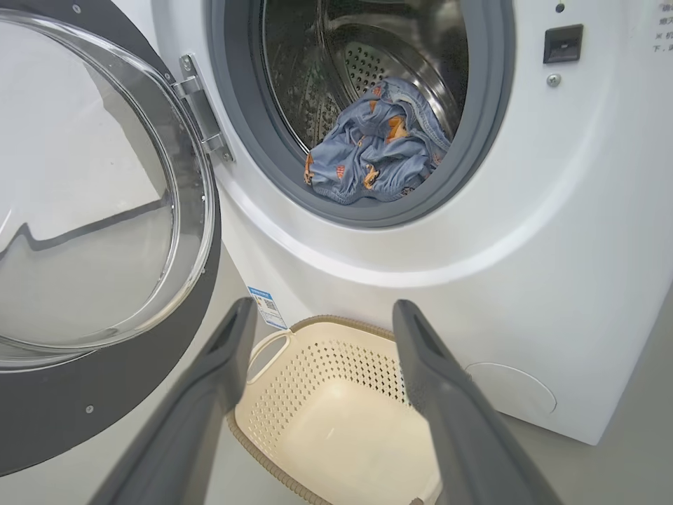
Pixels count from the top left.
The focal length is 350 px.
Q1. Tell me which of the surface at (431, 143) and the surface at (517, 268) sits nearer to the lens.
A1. the surface at (517, 268)

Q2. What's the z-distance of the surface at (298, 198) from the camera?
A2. 17.6in

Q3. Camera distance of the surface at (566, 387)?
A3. 14.2in

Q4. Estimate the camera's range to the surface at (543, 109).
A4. 9.9in

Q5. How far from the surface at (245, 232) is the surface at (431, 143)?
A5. 12.1in

